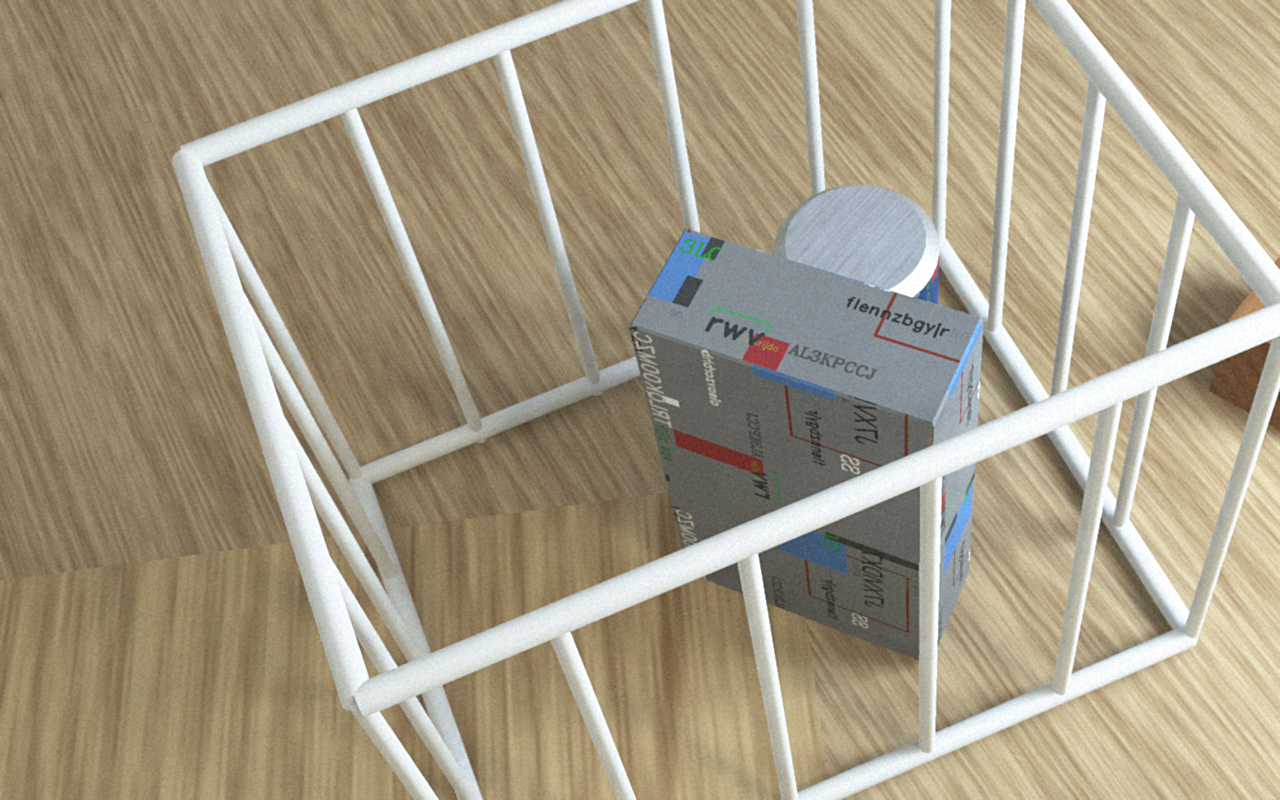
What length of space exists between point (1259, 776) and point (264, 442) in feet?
1.144

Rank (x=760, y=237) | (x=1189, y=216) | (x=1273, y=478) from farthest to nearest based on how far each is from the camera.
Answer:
(x=760, y=237)
(x=1273, y=478)
(x=1189, y=216)

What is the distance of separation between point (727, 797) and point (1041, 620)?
0.425ft

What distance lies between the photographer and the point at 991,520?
638mm

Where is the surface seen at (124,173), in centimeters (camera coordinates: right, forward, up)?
(-23.9, 79.4, 10.5)

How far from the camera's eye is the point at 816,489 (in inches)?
21.18

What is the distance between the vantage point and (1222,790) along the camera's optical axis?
57.2cm

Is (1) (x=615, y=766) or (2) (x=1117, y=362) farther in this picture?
(2) (x=1117, y=362)

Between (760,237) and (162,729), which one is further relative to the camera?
(760,237)

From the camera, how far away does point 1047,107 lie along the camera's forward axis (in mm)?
741

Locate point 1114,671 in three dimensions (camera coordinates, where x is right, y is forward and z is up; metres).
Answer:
(0.164, 0.590, -0.094)

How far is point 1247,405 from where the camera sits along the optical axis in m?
0.645

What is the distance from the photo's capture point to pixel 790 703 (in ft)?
1.998

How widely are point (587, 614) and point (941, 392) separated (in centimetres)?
12.9

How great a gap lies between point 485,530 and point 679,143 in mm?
174

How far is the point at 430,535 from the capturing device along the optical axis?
66.6cm

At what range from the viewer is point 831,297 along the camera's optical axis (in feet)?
1.648
